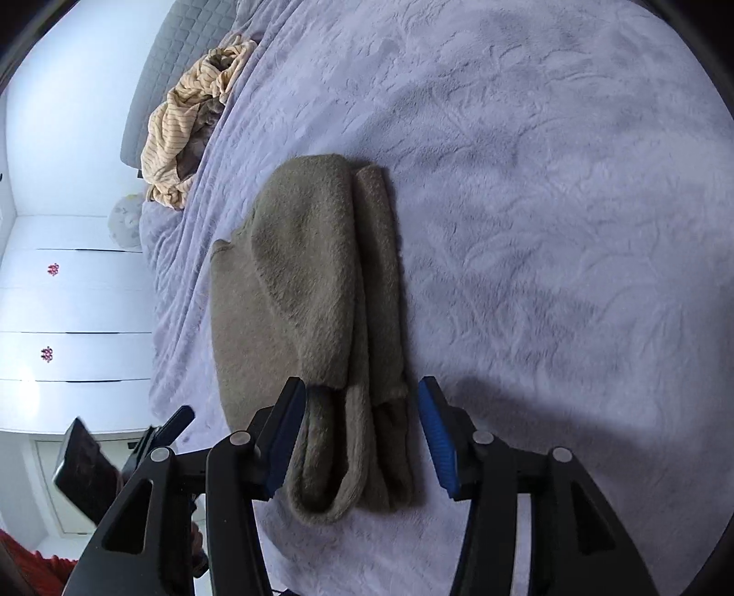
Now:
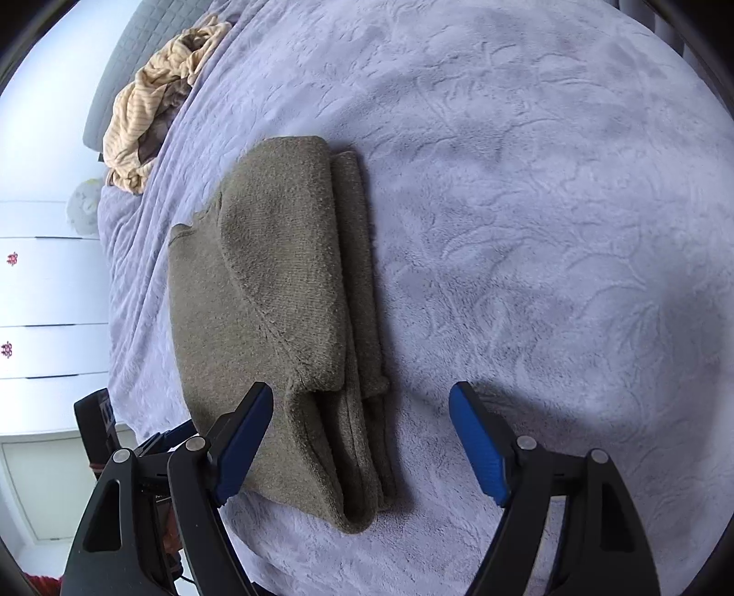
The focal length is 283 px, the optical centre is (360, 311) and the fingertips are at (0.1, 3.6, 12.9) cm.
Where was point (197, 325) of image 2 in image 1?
[233, 330]
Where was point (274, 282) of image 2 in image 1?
[298, 289]
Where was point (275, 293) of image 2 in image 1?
[299, 299]
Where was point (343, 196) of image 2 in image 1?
[367, 209]
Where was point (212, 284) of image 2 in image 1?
[247, 293]
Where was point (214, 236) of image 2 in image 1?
[248, 250]
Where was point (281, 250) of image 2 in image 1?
[308, 261]
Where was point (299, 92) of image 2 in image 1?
[325, 109]
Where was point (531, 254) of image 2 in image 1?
[549, 258]
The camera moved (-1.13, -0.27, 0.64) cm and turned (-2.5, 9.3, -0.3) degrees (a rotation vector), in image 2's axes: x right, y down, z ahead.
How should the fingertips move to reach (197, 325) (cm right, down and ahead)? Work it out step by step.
In image 1: (233, 330)
Lens distortion: too large to triangulate
Estimated depth ≈ 23.1 cm
Right of the camera ≈ -15.2 cm
Down from the camera ≈ 1.2 cm
Offset = (right, down, depth) − fingertips = (-15.2, 1.2, 23.1) − (0.1, 3.6, 12.9) = (-15.3, -2.4, 10.2) cm
Between the fingers? no
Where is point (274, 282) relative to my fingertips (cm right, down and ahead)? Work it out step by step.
In image 1: (298, 289)
Lens distortion: too large to triangulate
Estimated depth ≈ 17.6 cm
Right of the camera ≈ -5.6 cm
Down from the camera ≈ -1.9 cm
Offset = (right, down, depth) − fingertips = (-5.6, -1.9, 17.6) − (0.1, 3.6, 12.9) = (-5.7, -5.5, 4.7) cm
Between the fingers? no
